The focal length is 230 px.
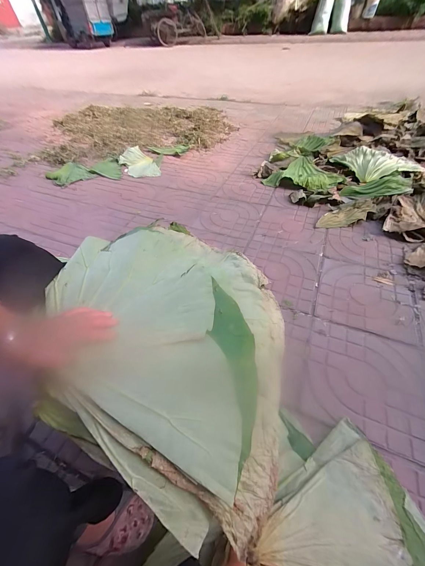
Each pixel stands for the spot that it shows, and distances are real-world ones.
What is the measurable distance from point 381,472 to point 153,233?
729 millimetres

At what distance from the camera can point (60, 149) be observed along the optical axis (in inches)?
64.13

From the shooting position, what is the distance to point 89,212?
121.3 cm

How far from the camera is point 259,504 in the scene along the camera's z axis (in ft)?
1.08

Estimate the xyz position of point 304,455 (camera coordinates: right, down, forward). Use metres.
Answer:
(0.207, 0.388, 0.513)

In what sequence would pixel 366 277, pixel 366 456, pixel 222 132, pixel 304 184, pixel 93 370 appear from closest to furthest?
1. pixel 93 370
2. pixel 366 456
3. pixel 366 277
4. pixel 304 184
5. pixel 222 132

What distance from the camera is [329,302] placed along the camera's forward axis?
78.6cm

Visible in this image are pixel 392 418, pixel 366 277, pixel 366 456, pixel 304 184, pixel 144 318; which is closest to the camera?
pixel 144 318

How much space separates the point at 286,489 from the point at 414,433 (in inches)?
13.40

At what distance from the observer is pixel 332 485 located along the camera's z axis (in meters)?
0.47

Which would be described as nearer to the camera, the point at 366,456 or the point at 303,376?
the point at 366,456

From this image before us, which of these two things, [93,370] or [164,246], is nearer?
[93,370]

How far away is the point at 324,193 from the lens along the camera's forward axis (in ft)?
3.65

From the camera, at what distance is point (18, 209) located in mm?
1208

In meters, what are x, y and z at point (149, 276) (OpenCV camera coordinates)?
(-0.137, -0.013, 0.496)

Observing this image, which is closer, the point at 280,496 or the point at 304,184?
the point at 280,496

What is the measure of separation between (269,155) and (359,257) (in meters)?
1.00

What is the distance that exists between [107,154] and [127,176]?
1.186ft

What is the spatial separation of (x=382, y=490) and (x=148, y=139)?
86.29 inches

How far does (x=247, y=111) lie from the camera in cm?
231.7

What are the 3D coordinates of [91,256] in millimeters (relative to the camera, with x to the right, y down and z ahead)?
(-287, -63, 541)

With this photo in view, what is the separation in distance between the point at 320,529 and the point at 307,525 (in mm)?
25

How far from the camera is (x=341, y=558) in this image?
40.1 centimetres
